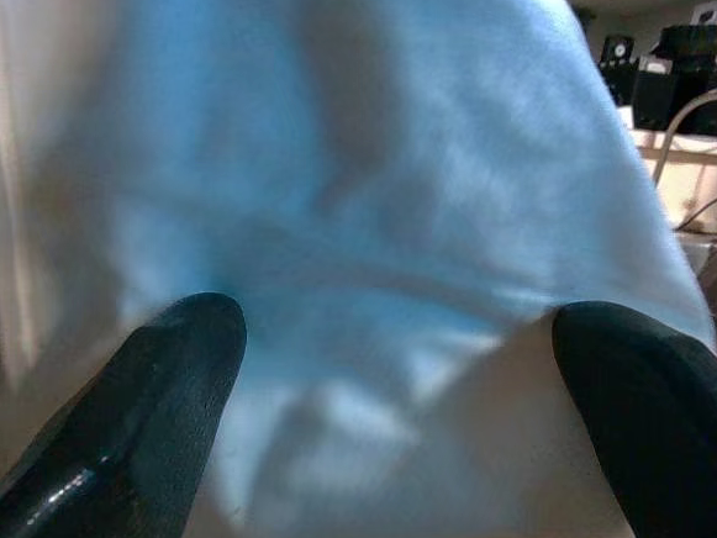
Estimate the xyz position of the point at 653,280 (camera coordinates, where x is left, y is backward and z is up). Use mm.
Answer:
(-58, -98, -2)

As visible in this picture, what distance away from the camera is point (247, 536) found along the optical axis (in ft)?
0.335

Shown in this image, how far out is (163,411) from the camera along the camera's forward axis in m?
0.065

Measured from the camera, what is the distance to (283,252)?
4.00 inches

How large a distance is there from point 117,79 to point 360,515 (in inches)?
3.97

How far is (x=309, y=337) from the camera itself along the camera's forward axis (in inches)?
4.07

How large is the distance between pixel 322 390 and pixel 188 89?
65 millimetres

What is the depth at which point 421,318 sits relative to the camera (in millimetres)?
102

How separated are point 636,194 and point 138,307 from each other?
10.7cm

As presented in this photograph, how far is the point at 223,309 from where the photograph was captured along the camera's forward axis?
95 millimetres

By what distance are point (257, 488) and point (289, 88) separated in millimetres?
81

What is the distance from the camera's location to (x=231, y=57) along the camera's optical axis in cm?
9.5

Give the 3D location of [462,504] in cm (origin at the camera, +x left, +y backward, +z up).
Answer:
(-2.1, -10.0, -4.7)

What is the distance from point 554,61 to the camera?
91mm

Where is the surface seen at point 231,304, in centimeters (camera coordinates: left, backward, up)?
(2.5, -9.9, -0.7)

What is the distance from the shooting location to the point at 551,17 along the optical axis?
94 mm

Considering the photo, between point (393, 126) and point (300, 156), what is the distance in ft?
0.062

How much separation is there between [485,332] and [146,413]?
66 millimetres
